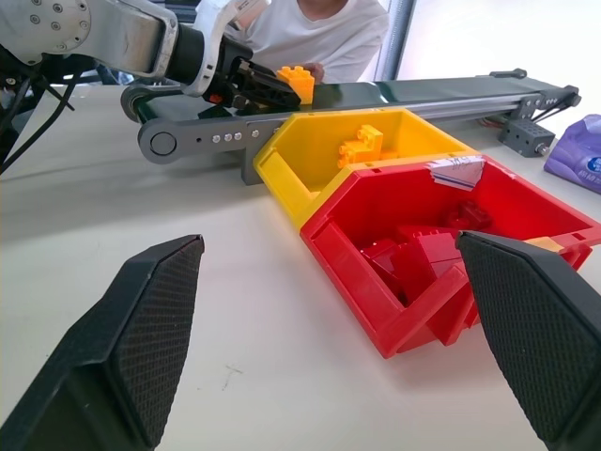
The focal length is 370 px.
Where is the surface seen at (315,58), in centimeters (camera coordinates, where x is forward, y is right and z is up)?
(94.0, 5.0, 42.5)

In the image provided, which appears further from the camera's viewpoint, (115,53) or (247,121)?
(247,121)

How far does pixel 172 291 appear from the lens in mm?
78

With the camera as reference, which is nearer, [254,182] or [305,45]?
[254,182]

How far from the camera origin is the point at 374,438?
0.20 m

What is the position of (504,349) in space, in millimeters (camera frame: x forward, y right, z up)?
(80, 46, -27)

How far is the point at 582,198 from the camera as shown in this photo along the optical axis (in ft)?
1.49

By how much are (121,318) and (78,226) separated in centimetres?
30.2

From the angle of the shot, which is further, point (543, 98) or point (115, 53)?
point (543, 98)

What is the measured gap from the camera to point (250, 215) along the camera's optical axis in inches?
13.93

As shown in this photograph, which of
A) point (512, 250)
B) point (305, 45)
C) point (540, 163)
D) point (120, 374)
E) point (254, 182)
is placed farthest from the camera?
point (305, 45)

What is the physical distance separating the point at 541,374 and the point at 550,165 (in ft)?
1.77

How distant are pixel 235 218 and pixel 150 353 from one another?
285 millimetres

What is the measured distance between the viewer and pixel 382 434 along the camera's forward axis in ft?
0.66

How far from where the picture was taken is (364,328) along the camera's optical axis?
9.01 inches

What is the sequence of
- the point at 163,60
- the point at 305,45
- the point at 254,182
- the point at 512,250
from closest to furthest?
1. the point at 512,250
2. the point at 163,60
3. the point at 254,182
4. the point at 305,45

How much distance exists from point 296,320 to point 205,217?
5.65 inches

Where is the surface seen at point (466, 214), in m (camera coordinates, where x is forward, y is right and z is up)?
(0.321, 0.148, 0.009)

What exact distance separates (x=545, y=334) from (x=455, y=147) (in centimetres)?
31.1

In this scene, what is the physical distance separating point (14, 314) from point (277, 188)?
0.22 m

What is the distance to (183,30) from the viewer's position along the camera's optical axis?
316 mm

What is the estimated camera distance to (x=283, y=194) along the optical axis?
1.092 feet

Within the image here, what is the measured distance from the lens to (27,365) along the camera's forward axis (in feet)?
0.70
